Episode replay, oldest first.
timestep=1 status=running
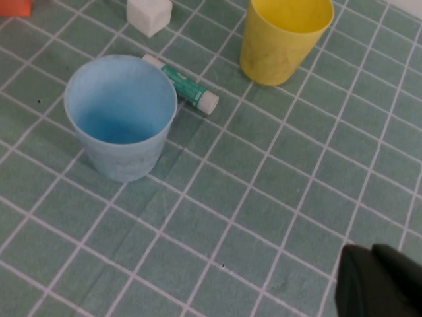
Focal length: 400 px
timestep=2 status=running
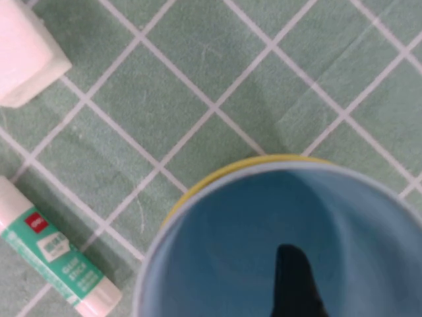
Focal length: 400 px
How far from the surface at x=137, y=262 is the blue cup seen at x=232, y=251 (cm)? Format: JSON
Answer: {"estimate_cm": 5.7}
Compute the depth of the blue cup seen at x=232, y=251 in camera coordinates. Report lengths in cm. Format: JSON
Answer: {"estimate_cm": 19.2}
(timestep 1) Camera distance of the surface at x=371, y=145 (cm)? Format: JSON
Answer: {"estimate_cm": 41.3}
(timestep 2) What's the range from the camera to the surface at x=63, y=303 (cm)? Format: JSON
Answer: {"estimate_cm": 22.0}
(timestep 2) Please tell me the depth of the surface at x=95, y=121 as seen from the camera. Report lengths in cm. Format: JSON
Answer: {"estimate_cm": 20.7}
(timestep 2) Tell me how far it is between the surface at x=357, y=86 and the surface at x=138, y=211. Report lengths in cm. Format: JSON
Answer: {"estimate_cm": 12.9}
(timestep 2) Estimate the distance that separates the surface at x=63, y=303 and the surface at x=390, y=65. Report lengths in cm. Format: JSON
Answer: {"estimate_cm": 21.1}
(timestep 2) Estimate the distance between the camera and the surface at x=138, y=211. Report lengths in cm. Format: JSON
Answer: {"estimate_cm": 21.3}
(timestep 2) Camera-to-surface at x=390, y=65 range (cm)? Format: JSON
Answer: {"estimate_cm": 19.9}
